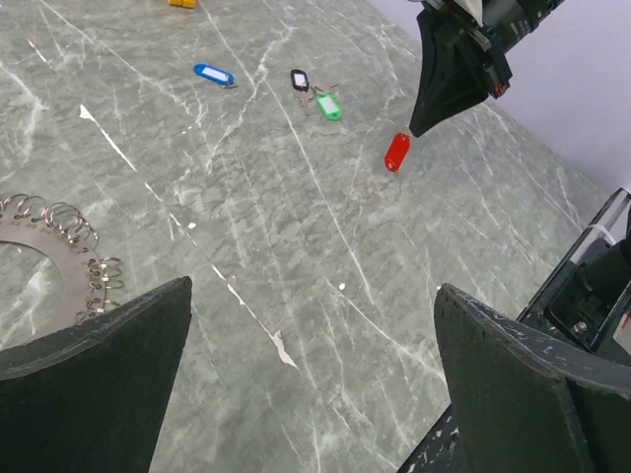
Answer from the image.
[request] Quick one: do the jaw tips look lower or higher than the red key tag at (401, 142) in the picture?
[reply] lower
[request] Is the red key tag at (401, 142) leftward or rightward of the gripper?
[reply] right
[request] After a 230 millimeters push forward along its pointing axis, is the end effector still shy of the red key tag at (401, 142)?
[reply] yes
